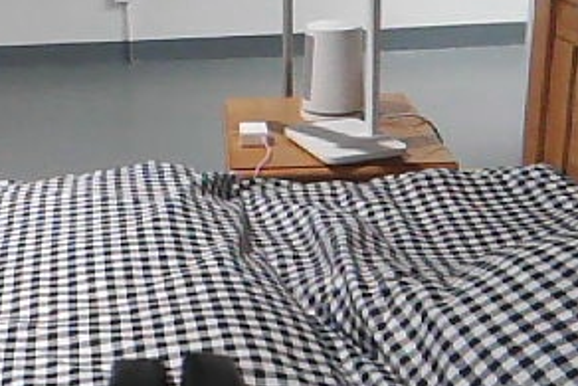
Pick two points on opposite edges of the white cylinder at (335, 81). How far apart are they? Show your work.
Actual span ≈ 18.6 cm
Opposite edges: (335, 20), (335, 115)
Span in pixels = 115 - 20 = 95 px
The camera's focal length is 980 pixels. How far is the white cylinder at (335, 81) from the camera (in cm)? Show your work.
Distance from the camera = focal length · actual span / span in pixels = 980 · 18.6 / 95 = 191.9 cm
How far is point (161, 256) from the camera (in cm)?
112.8
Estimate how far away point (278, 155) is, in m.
1.754
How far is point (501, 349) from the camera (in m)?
0.836
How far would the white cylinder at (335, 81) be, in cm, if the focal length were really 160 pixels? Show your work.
Distance from the camera = focal length · actual span / span in pixels = 160 · 18.6 / 95 = 31.3 cm
